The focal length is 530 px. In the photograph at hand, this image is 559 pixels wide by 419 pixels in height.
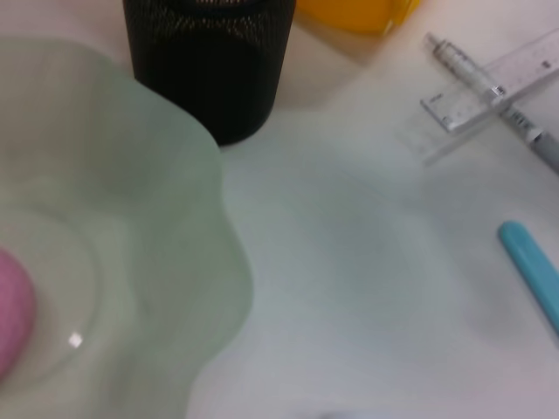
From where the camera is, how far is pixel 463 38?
1.182 feet

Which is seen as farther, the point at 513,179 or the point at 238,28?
the point at 513,179

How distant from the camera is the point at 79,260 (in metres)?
0.262

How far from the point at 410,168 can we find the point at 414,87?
59mm

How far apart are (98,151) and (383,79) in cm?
18.1

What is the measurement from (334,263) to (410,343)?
0.179 feet

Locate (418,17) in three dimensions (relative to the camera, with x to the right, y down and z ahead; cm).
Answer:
(9.9, -13.2, 36.3)

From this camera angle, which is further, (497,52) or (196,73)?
(497,52)

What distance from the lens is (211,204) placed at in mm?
228

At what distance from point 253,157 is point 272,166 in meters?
0.012

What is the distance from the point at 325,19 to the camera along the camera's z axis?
0.340 m

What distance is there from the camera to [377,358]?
0.263 metres

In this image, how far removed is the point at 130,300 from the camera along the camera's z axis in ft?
0.840

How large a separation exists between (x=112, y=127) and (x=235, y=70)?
6.4 centimetres

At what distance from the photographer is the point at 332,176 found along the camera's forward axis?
0.992 ft

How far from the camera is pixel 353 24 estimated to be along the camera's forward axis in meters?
0.328

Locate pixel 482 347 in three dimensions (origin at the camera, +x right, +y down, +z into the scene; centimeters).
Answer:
(10.6, 6.9, 27.2)

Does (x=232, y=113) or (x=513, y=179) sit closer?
(x=232, y=113)

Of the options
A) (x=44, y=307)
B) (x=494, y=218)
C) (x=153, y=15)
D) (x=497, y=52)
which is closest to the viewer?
(x=153, y=15)

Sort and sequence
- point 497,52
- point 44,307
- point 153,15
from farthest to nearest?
point 497,52
point 44,307
point 153,15

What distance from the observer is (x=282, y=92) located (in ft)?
1.058

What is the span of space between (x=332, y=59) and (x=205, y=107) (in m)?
0.110

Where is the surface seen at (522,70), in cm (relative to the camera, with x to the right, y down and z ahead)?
(16.0, -9.1, 34.4)
